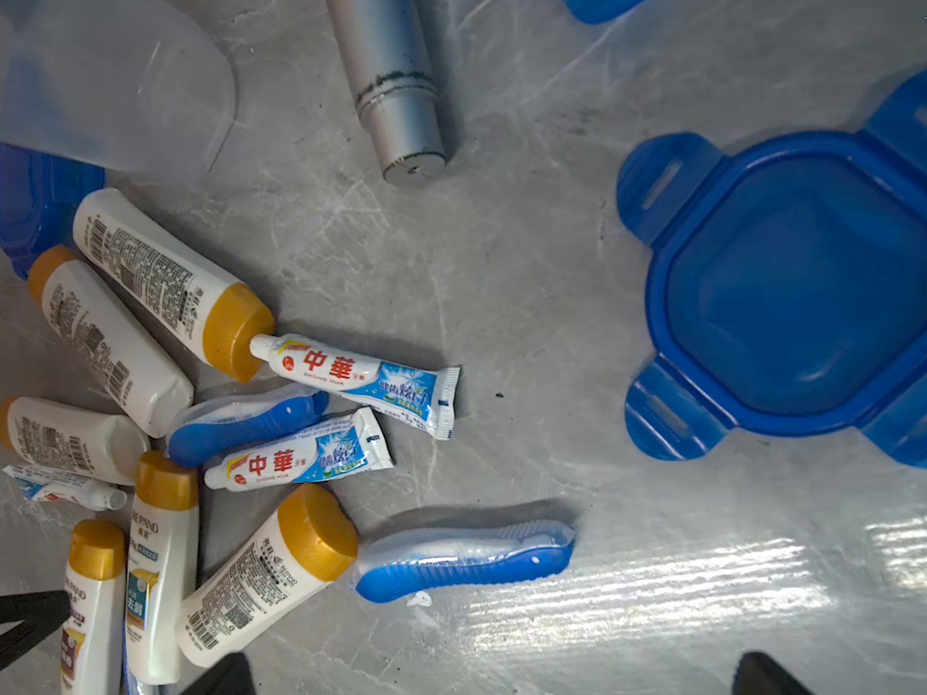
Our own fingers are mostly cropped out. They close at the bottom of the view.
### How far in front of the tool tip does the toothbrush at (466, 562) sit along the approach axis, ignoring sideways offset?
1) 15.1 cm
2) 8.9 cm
2

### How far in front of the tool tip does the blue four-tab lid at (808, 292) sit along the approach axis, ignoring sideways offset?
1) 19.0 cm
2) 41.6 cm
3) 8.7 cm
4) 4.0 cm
3

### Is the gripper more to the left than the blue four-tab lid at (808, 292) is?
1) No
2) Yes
2

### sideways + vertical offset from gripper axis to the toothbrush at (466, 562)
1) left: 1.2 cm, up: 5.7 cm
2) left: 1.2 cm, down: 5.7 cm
2

